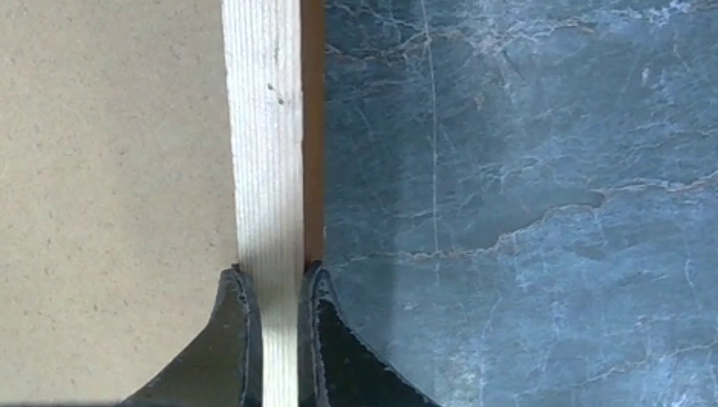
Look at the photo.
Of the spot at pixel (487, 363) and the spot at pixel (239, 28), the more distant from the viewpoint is the spot at pixel (487, 363).
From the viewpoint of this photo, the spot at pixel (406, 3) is 16.4 cm away.
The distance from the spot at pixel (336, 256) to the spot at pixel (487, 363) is 6.1 cm.
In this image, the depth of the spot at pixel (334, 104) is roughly 17.7 cm.
